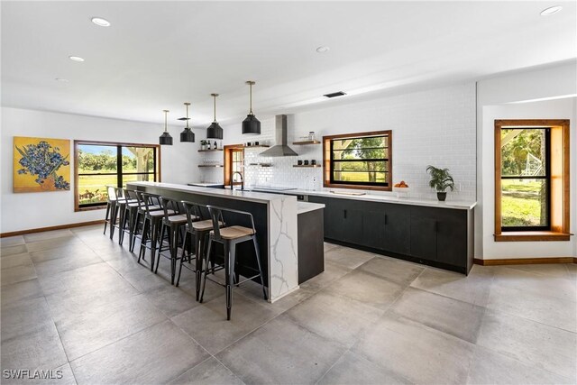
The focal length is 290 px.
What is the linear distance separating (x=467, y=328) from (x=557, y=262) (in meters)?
2.85

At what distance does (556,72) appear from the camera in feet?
11.6

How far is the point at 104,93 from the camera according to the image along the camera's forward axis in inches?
181

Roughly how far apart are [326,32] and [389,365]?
2769 millimetres

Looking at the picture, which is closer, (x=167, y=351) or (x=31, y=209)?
(x=167, y=351)

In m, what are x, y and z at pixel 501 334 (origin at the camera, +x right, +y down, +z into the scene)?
(1.80, 1.20, 2.43)

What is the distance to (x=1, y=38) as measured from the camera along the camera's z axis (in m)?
2.67

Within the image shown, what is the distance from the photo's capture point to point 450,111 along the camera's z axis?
4.30 meters

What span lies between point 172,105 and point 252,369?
492cm

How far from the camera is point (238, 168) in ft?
26.9

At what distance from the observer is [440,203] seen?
394cm

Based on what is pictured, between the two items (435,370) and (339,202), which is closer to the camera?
(435,370)

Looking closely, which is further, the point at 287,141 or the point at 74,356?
the point at 287,141

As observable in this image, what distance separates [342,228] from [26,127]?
6.59 m

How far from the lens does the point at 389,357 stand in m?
2.14

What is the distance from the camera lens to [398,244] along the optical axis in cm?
430

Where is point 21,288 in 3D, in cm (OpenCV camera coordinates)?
(-306, 111, 329)

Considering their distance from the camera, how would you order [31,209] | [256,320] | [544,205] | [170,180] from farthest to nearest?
[170,180]
[31,209]
[544,205]
[256,320]

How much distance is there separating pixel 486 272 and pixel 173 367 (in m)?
3.92

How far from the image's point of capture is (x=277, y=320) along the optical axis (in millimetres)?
2639

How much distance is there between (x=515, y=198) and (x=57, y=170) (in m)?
8.65

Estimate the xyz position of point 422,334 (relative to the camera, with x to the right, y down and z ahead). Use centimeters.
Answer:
(113, 120, 242)

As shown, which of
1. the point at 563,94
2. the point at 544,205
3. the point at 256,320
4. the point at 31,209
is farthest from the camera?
the point at 31,209
